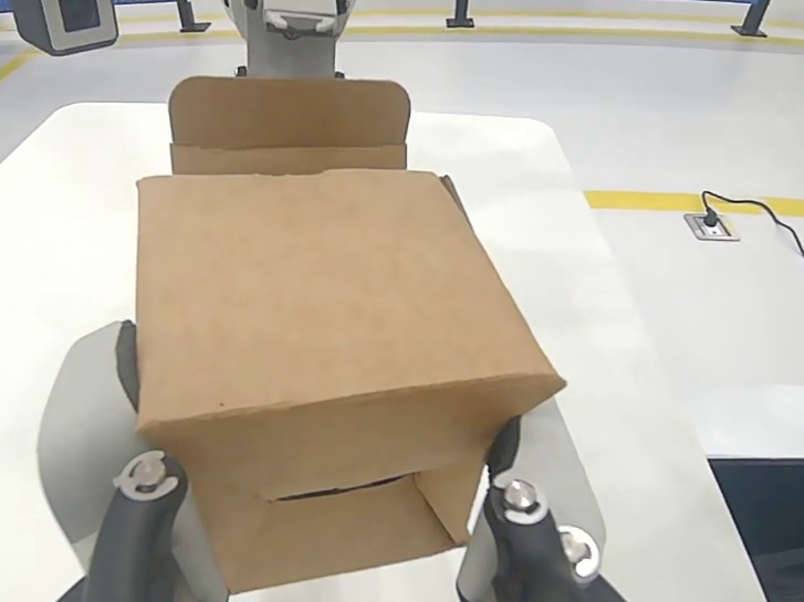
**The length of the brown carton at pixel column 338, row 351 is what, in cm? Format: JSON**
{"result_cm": 15.9}

